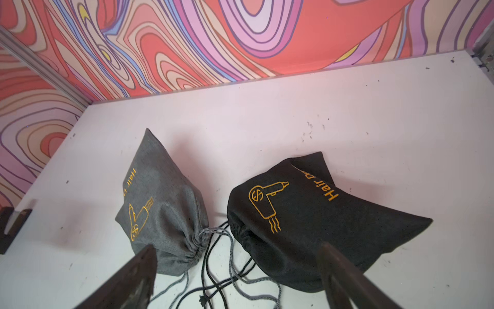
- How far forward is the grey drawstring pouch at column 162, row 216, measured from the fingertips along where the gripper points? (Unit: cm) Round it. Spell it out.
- Fourteen centimetres.
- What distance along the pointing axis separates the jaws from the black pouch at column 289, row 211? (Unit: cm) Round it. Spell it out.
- Twelve centimetres.
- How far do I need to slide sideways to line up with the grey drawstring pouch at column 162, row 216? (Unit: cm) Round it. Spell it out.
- Left: twelve centimetres.
